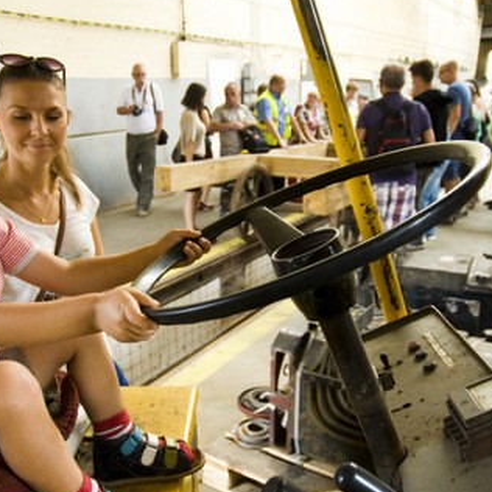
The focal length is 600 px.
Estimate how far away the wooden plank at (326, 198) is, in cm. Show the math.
Endpoints: (302, 210), (349, 194)
Real size: about 33.1 cm
Size in the image = sqrt((349 - 302)^2 + (210 - 194)^2) = 50 px
Depth = focal length * real size / size in the image = 600 * 33.1 / 50 = 397.2 cm
